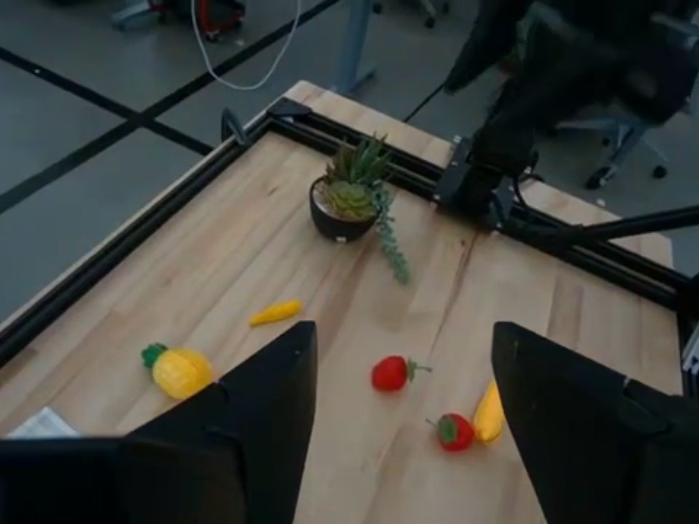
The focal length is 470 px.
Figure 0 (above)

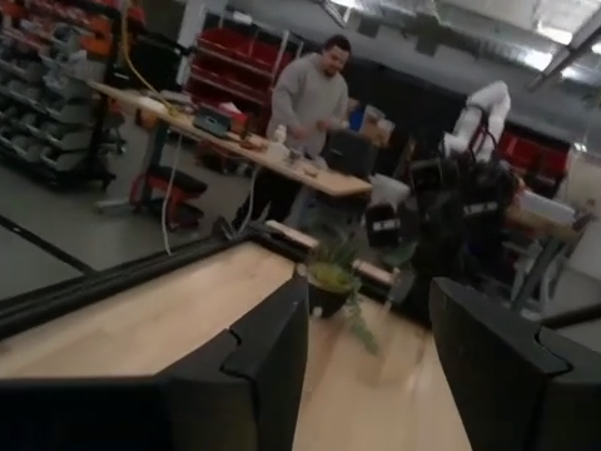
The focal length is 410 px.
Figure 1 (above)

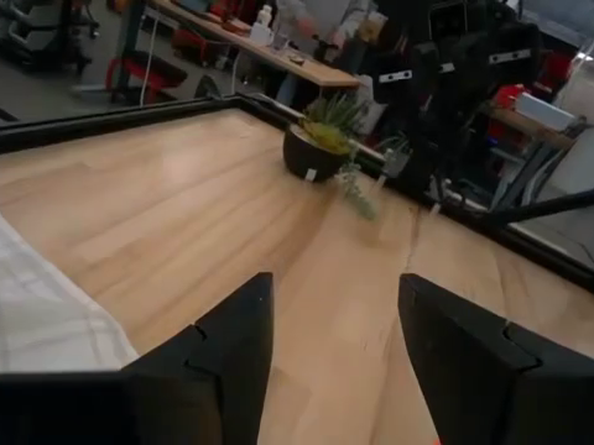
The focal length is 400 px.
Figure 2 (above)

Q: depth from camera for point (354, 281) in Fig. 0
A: 0.643 m.
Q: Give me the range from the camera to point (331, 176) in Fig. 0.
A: Point (331, 176) in Fig. 0 sits about 0.668 m away.
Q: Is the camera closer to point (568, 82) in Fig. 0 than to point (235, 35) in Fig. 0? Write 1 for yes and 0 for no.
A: 1
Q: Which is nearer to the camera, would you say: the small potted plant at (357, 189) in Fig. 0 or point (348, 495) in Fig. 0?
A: Point (348, 495) in Fig. 0 is closest.
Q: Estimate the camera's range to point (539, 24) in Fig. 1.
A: 3.687 m, roughly.
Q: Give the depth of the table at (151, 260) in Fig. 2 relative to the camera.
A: Its depth is about 0.326 m.
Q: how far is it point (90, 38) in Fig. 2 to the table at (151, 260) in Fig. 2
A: They're about 3.895 m apart.
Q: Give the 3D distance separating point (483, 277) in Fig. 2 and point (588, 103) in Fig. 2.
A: Looks like 4.807 m.
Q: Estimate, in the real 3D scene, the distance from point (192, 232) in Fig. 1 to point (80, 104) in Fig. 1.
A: I'd say 1.147 m.
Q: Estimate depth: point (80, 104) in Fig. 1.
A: Depth: 2.916 m.
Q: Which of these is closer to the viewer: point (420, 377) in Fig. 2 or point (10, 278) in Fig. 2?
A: Closer: point (420, 377) in Fig. 2
